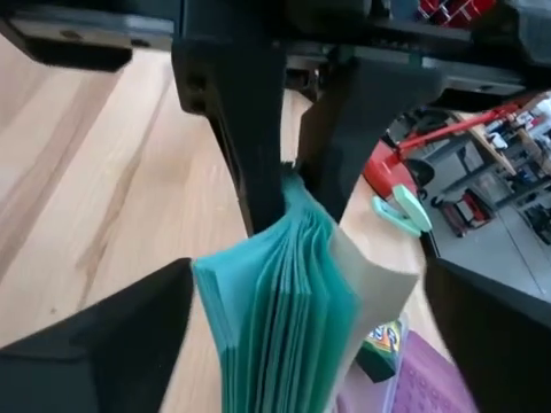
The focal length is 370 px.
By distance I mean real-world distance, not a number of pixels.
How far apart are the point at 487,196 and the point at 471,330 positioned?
158.79 inches

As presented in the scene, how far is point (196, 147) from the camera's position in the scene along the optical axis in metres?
0.391

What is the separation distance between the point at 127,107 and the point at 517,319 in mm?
359

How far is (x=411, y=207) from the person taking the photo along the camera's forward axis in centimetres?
59.6

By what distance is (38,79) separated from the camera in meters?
0.301

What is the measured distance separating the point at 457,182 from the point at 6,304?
3.691 meters

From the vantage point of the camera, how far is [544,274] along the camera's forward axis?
4359mm

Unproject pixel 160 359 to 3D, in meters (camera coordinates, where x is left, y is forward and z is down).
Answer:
(0.026, 0.083, 0.035)

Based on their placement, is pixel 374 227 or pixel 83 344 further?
pixel 374 227

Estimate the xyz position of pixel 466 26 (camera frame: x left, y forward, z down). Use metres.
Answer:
(-0.063, 0.123, -0.060)

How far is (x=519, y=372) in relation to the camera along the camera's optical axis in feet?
0.235

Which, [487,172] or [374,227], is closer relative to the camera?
[374,227]

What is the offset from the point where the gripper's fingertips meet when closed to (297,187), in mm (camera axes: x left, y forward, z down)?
(3, 9, -25)

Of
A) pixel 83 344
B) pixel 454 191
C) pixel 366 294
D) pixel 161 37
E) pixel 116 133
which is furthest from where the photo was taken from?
pixel 454 191

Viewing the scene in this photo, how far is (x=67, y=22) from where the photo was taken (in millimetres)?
103

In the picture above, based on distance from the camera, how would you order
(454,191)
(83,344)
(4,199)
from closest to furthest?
(83,344) < (4,199) < (454,191)

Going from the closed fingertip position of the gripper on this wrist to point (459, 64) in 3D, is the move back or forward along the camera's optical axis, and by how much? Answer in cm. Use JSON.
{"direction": "forward", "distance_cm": 1.8}

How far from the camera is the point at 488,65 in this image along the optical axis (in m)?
0.128

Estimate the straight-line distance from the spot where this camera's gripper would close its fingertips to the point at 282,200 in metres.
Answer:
0.023

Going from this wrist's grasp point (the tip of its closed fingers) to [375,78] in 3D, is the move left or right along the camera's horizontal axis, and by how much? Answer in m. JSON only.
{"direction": "right", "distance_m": 0.019}

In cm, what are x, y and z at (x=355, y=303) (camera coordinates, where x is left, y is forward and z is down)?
(-1.9, 8.7, 2.3)

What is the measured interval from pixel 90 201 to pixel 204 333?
131mm

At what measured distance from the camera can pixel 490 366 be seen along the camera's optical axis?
0.080m

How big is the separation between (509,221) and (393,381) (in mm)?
5202

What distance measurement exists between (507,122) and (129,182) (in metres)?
3.550

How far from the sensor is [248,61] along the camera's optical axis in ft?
0.323

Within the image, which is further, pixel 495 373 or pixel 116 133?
pixel 116 133
